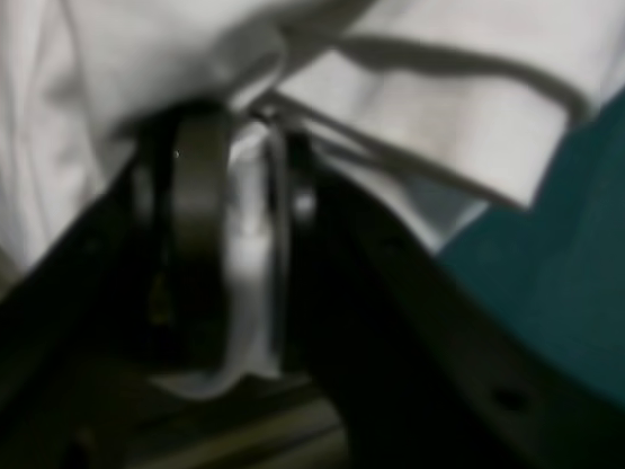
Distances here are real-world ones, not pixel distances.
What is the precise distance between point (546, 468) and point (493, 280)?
0.293 feet

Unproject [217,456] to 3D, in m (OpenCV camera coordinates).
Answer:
(-0.035, 0.080, 0.231)

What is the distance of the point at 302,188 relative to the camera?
0.09m

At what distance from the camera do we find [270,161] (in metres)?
0.10

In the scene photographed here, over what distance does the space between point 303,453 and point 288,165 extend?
0.20 m

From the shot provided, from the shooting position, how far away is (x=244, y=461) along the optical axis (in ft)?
0.79

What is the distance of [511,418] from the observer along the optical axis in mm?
58

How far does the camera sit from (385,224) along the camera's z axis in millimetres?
84

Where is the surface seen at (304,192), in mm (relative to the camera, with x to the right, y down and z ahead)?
(-1, -6, 91)

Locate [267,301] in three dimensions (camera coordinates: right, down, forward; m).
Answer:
(-0.007, 0.010, 0.096)

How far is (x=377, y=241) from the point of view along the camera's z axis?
80 mm

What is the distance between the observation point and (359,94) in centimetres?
10.2

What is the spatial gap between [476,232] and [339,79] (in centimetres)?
5.7

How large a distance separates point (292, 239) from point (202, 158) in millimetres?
18

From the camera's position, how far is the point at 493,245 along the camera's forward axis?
0.457 ft

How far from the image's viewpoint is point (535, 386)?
62mm
